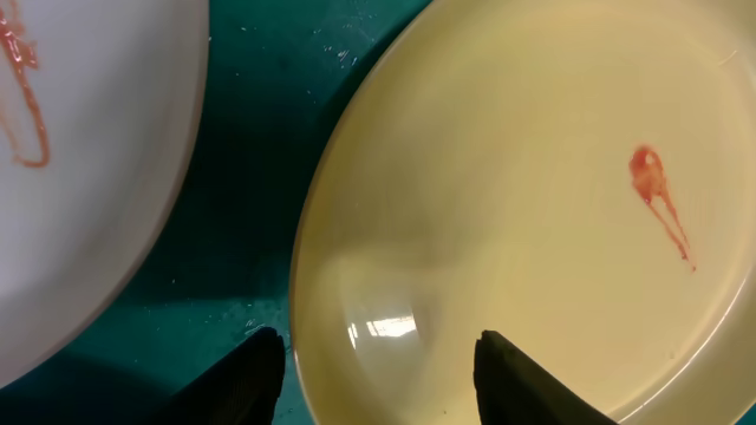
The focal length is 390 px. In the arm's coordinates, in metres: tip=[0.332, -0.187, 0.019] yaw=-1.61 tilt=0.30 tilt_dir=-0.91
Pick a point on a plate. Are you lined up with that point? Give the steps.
Plate: at (528, 208)
Where the gripper would land: (363, 313)
Gap right in the picture ~ 0.052 m
Gap up in the picture ~ 0.029 m
Picture right, in the arm's axes = (cos(yaw), sin(yaw)) = (cos(-1.61), sin(-1.61)) = (-0.039, -0.999)
Picture up, in the arm's axes = (-sin(yaw), cos(yaw)) = (0.999, -0.039)
Move = gap right * picture right + gap up * picture up = 0.052 * (-0.039, -0.999) + 0.029 * (0.999, -0.039) = (0.027, -0.053) m
New position = tip + move = (0.332, -0.187) + (0.027, -0.053) = (0.359, -0.240) m
Distance to move = sqrt(0.027**2 + (-0.053)**2) = 0.059 m
Lined up (within 0.02 m)? 0.059 >= 0.02, so no
